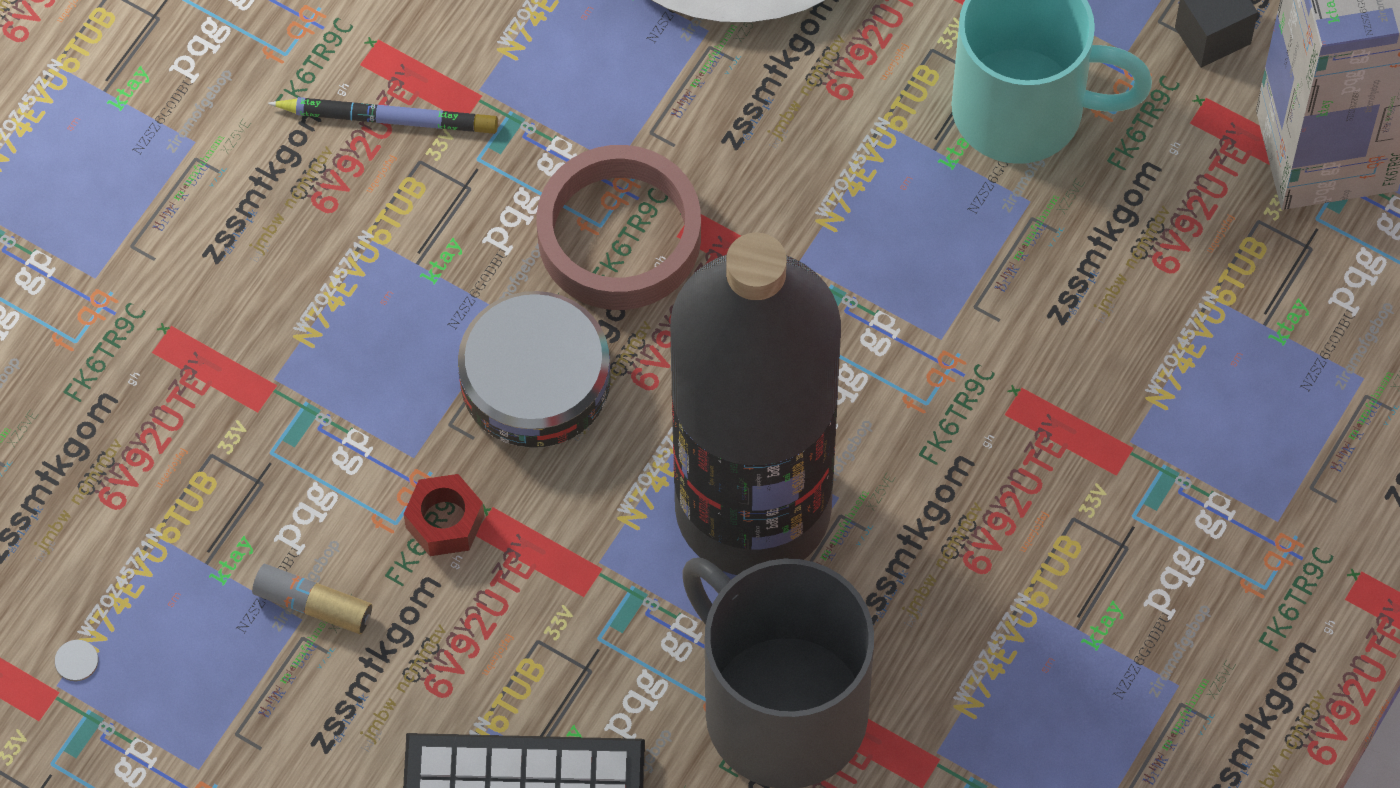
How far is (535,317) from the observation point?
2587 millimetres

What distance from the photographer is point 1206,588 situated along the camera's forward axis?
2.56 meters

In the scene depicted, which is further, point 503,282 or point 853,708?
point 503,282

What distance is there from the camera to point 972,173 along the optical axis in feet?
8.74

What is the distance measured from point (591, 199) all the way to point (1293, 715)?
0.50 m

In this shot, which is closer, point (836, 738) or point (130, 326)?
point (836, 738)

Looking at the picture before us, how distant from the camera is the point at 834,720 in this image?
7.973 feet

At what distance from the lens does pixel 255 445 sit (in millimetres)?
2594

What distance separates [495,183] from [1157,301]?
1.270 feet

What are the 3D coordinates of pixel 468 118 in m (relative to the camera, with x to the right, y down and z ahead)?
(-0.134, -0.160, 2.668)

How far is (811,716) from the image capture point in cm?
241.0

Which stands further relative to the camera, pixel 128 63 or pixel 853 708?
pixel 128 63

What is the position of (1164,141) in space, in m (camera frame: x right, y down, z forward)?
(0.269, -0.146, 2.671)

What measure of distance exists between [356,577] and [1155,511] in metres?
0.45

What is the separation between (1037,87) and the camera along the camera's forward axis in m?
2.58

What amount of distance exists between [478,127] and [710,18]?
15.0 cm

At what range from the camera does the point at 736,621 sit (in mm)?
2488
